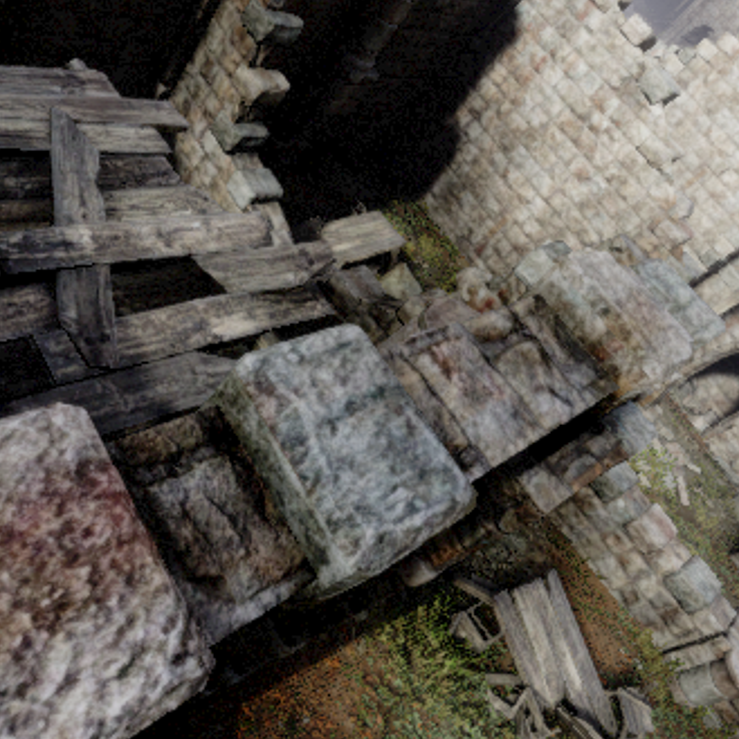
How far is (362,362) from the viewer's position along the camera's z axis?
8.43ft

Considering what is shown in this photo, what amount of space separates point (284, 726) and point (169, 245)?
282 inches

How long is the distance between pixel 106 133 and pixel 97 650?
513 centimetres

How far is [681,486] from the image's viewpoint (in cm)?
1921

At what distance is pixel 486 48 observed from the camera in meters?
19.2

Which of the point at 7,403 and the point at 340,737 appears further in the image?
the point at 340,737

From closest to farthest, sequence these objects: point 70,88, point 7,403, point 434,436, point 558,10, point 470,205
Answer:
point 434,436 < point 7,403 < point 70,88 < point 558,10 < point 470,205

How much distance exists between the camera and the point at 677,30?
6468 centimetres

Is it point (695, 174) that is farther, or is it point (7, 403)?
point (695, 174)

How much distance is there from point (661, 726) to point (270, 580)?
14.0m

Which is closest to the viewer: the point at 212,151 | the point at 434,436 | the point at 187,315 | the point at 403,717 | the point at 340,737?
the point at 434,436

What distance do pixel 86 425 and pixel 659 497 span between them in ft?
61.4

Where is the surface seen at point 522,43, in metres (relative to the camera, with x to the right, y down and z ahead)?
(3.76, -8.35, 18.66)

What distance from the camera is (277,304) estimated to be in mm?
5560

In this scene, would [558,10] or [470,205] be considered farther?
[470,205]

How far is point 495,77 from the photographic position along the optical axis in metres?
19.3

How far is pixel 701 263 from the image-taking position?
865 inches

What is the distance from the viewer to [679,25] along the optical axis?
64.5m

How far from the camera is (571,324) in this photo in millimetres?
4032

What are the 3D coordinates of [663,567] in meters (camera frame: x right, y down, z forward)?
(5.21, 3.55, 14.67)

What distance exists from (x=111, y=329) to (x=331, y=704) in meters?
7.74

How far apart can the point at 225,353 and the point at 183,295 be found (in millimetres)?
8332

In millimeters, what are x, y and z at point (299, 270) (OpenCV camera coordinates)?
(-580, -798, 5659)
